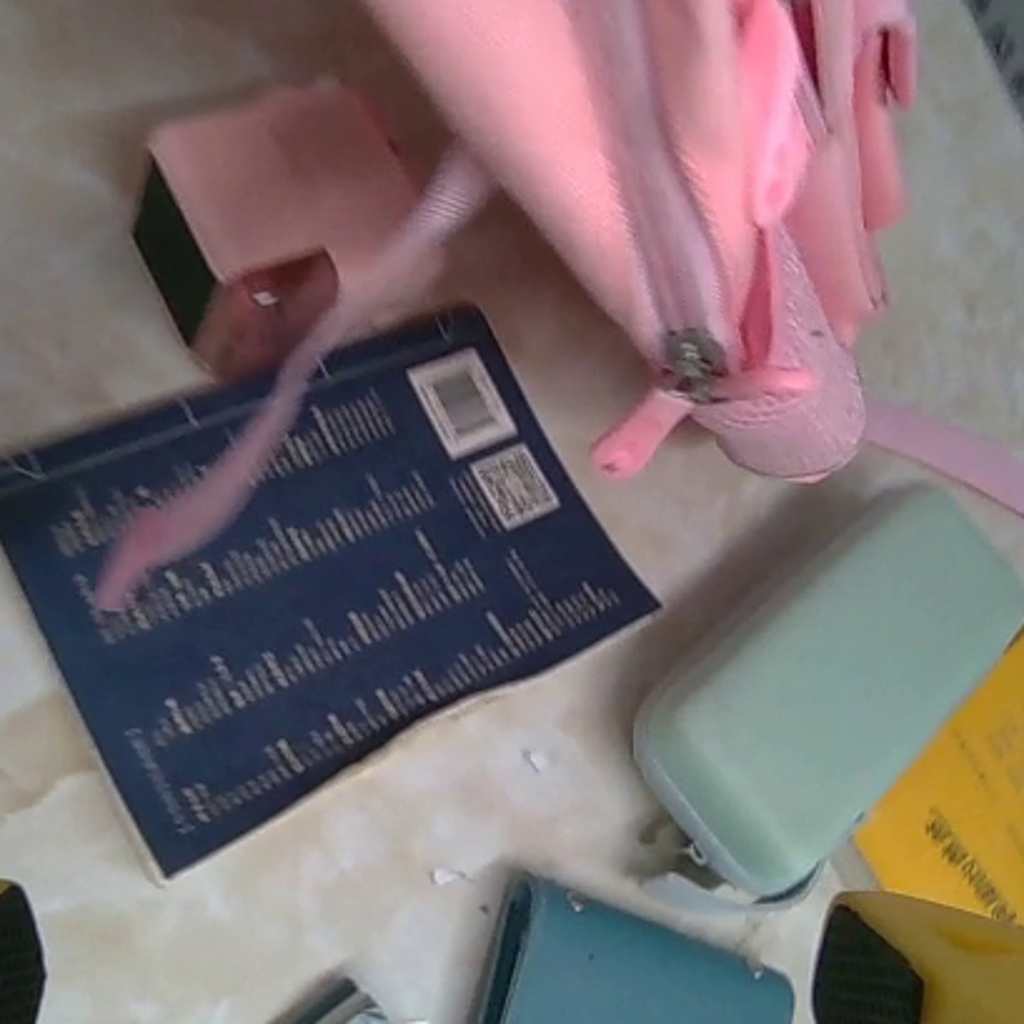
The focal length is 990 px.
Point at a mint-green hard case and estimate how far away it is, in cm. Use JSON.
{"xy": [824, 694], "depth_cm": 33.2}
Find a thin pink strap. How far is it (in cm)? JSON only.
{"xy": [264, 429], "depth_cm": 31.4}
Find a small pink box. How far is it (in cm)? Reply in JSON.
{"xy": [264, 219], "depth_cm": 27.9}
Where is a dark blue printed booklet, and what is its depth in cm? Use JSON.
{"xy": [314, 607], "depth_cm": 30.2}
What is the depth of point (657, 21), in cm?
16.6
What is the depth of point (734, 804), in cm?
31.2
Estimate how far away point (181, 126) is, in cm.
27.8
